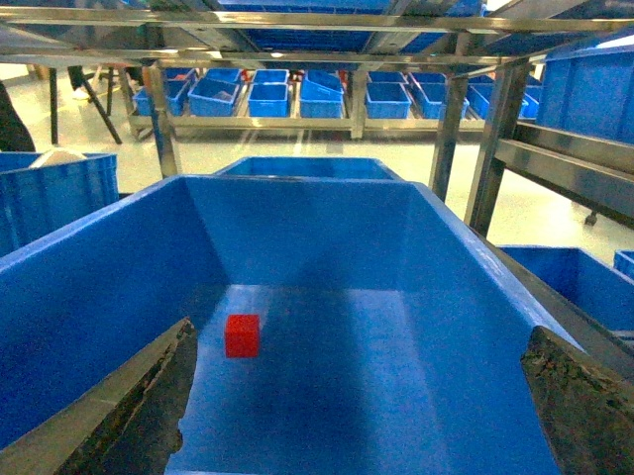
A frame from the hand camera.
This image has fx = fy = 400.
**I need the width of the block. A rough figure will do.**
0.04m

